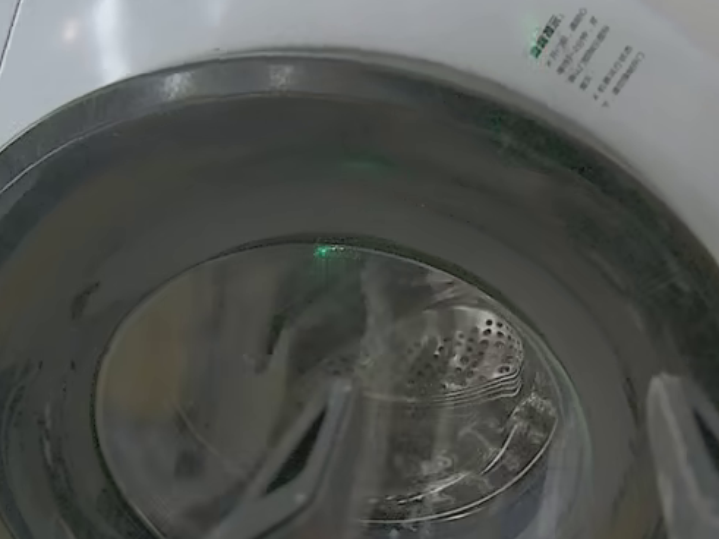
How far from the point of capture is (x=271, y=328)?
18.11 inches

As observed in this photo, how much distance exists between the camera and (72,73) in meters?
0.384

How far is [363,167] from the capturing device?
349mm

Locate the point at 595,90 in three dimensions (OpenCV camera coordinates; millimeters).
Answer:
(111, -86, 343)

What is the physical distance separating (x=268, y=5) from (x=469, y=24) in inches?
3.54

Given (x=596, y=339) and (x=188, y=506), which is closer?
(x=596, y=339)

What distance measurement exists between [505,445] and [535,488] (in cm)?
3.4

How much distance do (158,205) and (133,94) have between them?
5.1 centimetres

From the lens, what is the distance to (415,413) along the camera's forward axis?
479 millimetres

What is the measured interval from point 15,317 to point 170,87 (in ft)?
0.505

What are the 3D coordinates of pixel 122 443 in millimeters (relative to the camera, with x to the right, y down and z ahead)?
(-147, 110, 479)

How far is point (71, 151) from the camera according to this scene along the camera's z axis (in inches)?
14.40

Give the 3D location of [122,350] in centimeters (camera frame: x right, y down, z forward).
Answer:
(-13.3, 4.8, 44.2)

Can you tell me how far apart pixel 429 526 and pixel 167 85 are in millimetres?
338

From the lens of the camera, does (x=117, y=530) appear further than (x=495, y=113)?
Yes

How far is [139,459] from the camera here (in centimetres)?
49.0

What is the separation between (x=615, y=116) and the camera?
346 millimetres

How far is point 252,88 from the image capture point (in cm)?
34.0

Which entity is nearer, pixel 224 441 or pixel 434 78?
pixel 434 78

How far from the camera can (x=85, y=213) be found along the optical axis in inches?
14.95

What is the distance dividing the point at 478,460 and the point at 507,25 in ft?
0.920
